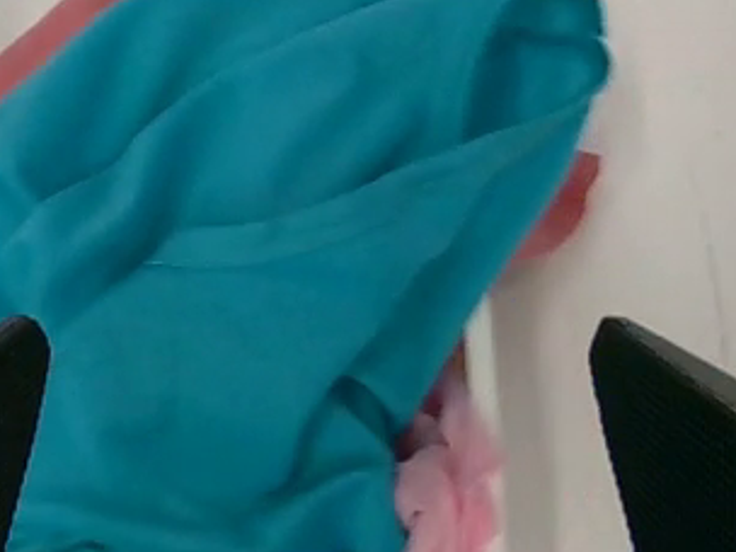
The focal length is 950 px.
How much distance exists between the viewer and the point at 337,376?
293 millimetres

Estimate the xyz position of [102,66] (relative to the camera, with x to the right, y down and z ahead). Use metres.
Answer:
(-0.091, -0.073, 0.318)

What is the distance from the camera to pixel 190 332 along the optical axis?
28.7 centimetres

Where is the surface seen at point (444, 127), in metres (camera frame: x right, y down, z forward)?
(0.026, -0.052, 0.321)

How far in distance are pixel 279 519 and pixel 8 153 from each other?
0.146m

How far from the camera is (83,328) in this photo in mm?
285

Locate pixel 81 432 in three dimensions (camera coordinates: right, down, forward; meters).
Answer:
(-0.086, 0.046, 0.283)

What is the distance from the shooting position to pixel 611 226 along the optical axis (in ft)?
1.434

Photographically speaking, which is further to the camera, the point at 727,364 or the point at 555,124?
the point at 727,364

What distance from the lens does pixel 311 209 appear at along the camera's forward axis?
0.954 feet

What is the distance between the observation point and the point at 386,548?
0.975ft

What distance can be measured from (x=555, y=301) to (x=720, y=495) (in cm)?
32.1

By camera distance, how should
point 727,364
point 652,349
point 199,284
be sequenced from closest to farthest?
1. point 652,349
2. point 199,284
3. point 727,364

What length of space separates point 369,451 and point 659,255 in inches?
7.64

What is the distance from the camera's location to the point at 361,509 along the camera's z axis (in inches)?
11.68

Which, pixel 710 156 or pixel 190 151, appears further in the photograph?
pixel 710 156

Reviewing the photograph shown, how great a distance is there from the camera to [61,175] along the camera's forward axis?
30.5 cm

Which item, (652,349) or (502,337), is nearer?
(652,349)

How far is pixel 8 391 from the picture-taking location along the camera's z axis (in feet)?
0.447

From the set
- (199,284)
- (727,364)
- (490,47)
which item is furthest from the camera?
(727,364)

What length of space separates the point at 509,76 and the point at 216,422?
0.156 metres

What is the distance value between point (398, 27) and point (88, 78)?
10.8 cm

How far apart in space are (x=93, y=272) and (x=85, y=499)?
69 mm
